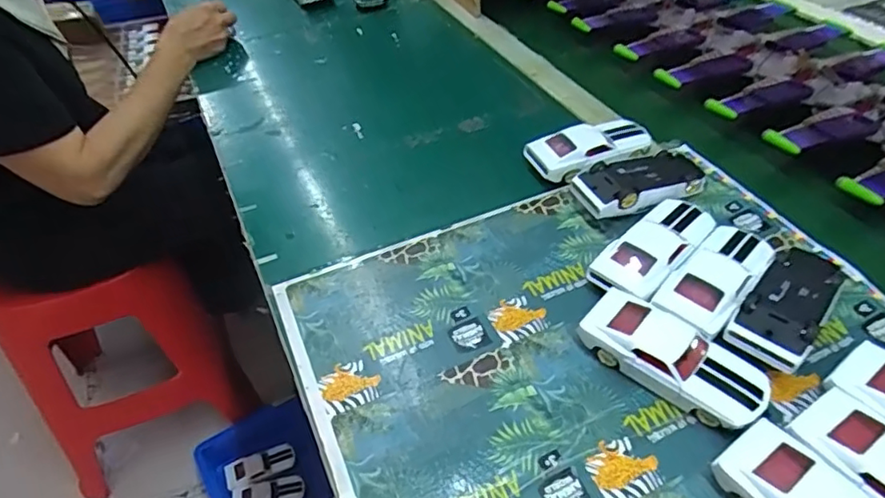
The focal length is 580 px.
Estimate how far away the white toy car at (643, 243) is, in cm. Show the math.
Edges: (686, 201), (604, 289)
True size ~ 10.4 cm
Apparent size = sqrt((686 - 604)**2 + (289 - 201)**2) = 120 px
Distance from the camera = focal length * true size / apparent size = 580 * 10.4 / 120 = 50.3 cm
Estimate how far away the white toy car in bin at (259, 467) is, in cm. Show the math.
Edges: (225, 478), (295, 454)
True size ~ 14.6 cm
Apparent size = sqrt((295 - 225)**2 + (478 - 454)**2) = 74 px
Distance from the camera = focal length * true size / apparent size = 580 * 14.6 / 74 = 114.4 cm
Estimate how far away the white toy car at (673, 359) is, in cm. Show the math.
Edges: (590, 311), (763, 414)
True size ~ 14.6 cm
Apparent size = sqrt((763 - 590)**2 + (414 - 311)**2) = 201 px
Distance from the camera = focal length * true size / apparent size = 580 * 14.6 / 201 = 42.1 cm
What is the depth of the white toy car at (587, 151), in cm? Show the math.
Edges: (533, 168), (644, 126)
True size ~ 12.1 cm
Apparent size = sqrt((644 - 533)**2 + (168 - 126)**2) = 119 px
Distance from the camera = focal length * true size / apparent size = 580 * 12.1 / 119 = 59.0 cm
